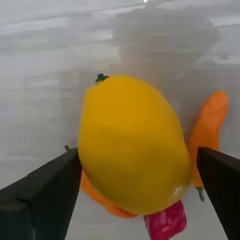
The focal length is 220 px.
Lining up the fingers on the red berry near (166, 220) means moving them 1.7 centimetres right and 3.8 centimetres down.
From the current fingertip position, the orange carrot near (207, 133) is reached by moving 3.7 centimetres right, 1.0 centimetres up and 1.0 centimetres forward.
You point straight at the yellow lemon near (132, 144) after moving 0.4 centimetres left and 1.6 centimetres up.
